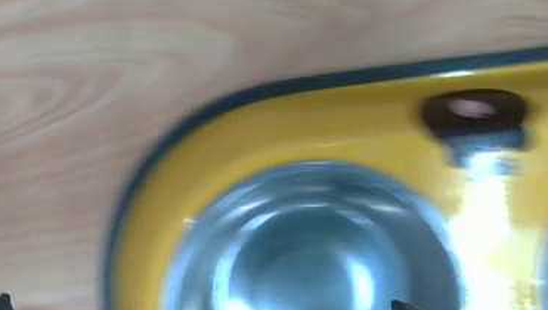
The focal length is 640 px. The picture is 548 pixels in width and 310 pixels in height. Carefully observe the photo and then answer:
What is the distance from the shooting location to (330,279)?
1.024ft

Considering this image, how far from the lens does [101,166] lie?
32.4 cm

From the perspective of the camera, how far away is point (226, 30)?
0.327 m

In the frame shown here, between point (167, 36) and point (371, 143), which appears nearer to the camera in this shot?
point (371, 143)

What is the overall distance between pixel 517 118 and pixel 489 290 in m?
0.078

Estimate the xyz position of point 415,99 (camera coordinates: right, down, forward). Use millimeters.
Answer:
(65, -25, 314)

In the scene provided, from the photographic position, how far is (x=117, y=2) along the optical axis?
32.3cm

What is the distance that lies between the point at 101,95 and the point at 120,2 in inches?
1.84

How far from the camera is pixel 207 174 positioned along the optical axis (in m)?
0.297

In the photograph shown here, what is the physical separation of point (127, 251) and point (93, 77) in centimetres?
9.0

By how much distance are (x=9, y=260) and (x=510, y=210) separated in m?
0.249

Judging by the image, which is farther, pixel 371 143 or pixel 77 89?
pixel 77 89

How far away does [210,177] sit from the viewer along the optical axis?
0.296 meters

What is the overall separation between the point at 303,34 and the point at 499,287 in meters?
0.152

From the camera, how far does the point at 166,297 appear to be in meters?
0.285

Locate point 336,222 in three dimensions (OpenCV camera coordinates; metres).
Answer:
(0.029, 0.033, 0.310)

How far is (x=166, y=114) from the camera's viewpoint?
32.6cm

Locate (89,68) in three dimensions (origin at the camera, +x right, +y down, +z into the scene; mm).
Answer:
(-94, -44, 323)

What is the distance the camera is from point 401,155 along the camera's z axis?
0.300 m

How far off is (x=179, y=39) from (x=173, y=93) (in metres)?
0.027
